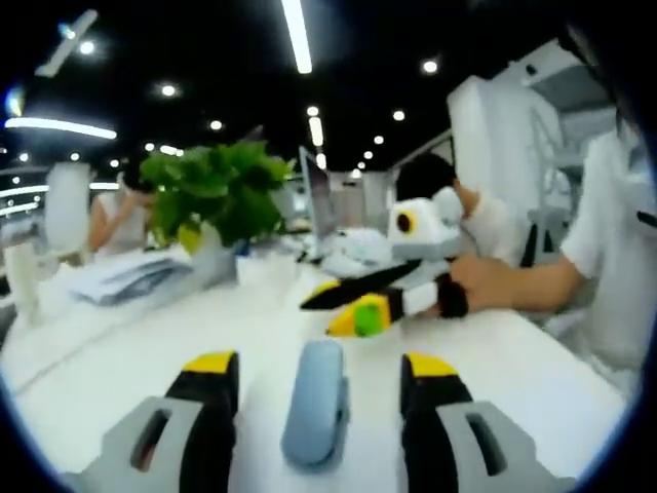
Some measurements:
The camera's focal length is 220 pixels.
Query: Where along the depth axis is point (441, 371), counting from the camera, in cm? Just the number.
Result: 8.1
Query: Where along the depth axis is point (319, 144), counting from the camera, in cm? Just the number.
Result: 499.6
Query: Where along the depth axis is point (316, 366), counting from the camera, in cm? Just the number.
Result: 8.7
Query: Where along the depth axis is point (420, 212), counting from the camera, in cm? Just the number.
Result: 19.8
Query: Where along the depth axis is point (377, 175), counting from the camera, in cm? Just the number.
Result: 585.7
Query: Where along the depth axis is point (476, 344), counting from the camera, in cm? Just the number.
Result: 16.0
